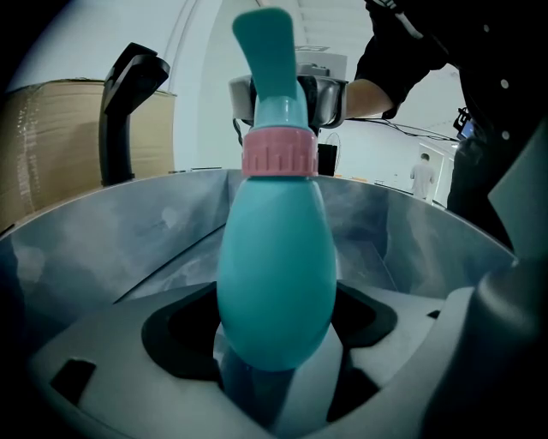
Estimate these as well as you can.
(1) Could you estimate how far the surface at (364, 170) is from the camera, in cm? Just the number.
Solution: 198.6
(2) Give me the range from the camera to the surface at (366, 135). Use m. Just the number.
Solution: 1.749
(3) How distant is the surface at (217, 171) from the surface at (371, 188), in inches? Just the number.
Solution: 12.7
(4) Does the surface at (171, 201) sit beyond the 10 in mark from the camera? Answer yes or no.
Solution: No
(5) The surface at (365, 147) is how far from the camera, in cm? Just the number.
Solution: 184.5
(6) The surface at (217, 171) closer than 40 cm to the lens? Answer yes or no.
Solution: Yes
